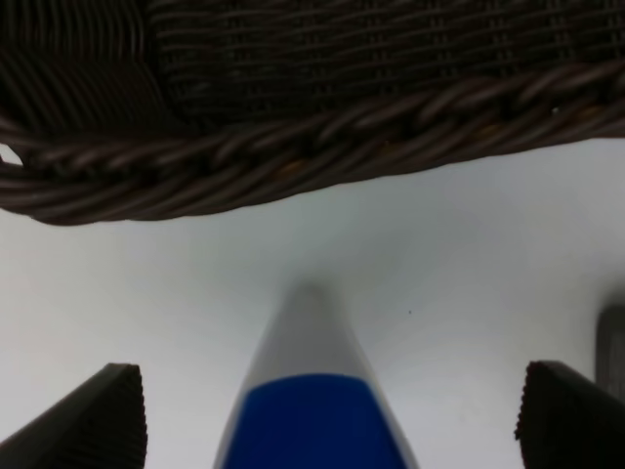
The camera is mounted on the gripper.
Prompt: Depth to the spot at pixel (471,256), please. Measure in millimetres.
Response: Somewhere near 212 mm.

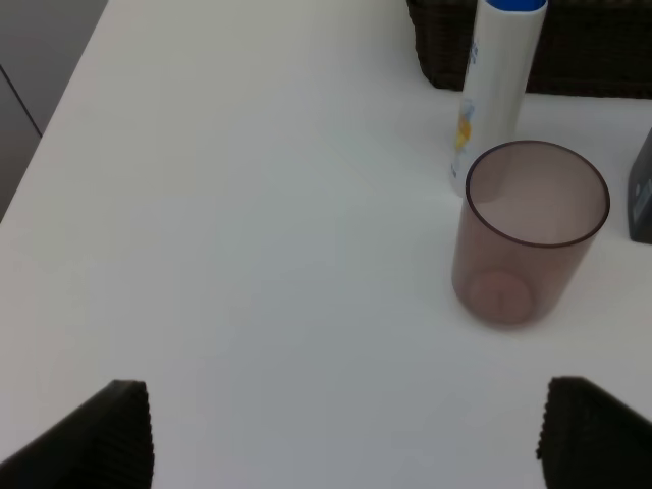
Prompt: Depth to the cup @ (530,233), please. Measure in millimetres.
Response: Somewhere near 377 mm.

